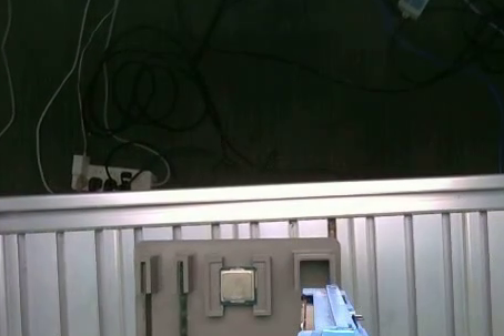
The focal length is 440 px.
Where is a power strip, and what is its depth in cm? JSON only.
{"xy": [83, 170], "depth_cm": 125.4}
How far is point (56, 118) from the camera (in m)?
1.28
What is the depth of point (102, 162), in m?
1.28
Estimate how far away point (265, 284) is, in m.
0.43
